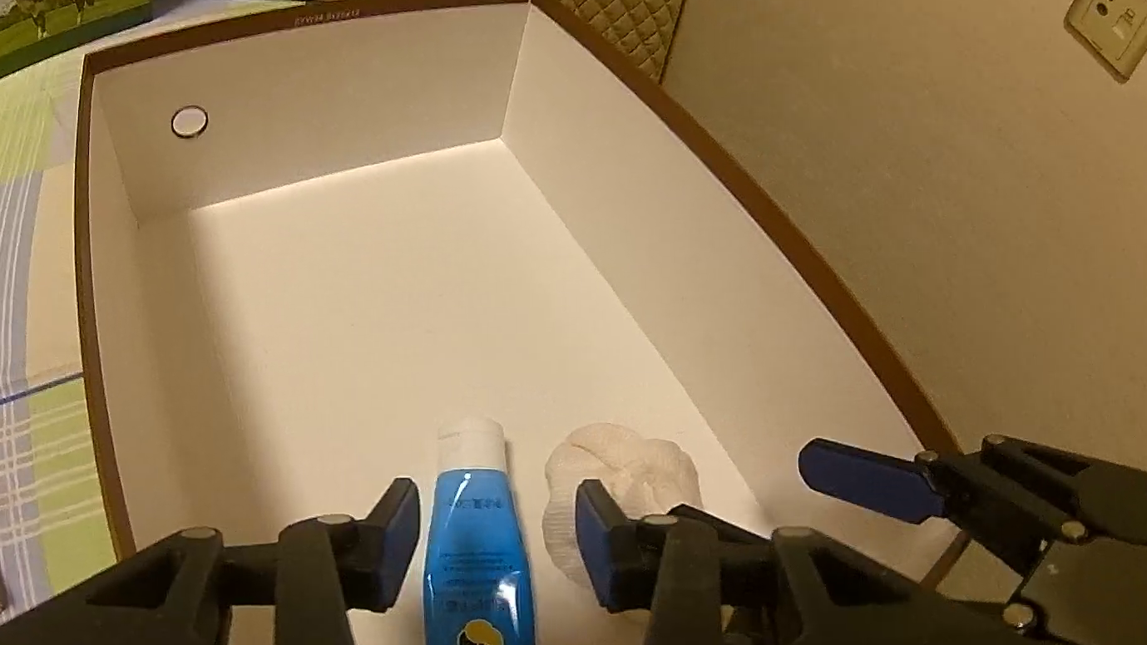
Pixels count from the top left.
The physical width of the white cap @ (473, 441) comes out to 3 cm.
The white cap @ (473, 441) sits 25 cm from the camera.
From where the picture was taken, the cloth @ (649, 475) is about 23 cm away.
